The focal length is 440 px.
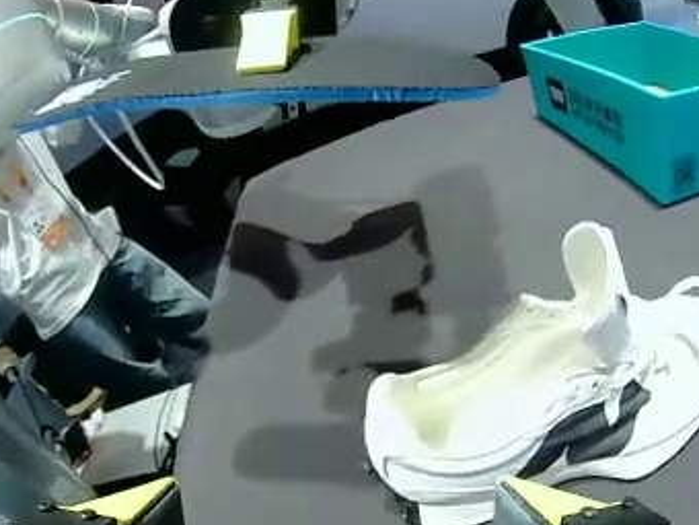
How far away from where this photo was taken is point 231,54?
0.196m

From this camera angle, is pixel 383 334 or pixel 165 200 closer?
pixel 383 334

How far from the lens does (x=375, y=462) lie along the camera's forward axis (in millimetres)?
242

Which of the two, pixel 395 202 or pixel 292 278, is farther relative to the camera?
pixel 395 202

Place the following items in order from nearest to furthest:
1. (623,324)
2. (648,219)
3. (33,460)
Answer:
(623,324)
(648,219)
(33,460)

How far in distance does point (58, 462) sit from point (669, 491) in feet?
2.799

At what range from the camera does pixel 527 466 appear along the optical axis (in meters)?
0.219

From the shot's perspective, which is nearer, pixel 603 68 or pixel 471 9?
pixel 603 68

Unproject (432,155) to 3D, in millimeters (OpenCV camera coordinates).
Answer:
(146, -192, 748)

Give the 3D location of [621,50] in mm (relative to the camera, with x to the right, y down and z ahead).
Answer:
(511, -424, 640)

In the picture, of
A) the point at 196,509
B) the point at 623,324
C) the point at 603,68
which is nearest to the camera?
the point at 623,324

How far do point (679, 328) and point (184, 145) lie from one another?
2786 mm

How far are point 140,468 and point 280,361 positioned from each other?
49.8cm

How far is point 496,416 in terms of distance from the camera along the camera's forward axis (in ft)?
0.744

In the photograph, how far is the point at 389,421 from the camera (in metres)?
0.221

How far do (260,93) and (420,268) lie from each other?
38.1 cm

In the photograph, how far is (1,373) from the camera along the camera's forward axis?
2.771 ft

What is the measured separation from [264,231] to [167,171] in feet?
6.920

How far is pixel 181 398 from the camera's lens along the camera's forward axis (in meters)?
0.835

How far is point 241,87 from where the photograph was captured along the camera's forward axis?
0.157m

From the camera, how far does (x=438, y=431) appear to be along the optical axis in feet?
0.778

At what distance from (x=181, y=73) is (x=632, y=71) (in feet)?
2.766

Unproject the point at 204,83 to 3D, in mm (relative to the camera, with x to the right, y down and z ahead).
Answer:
(-59, -77, 165)
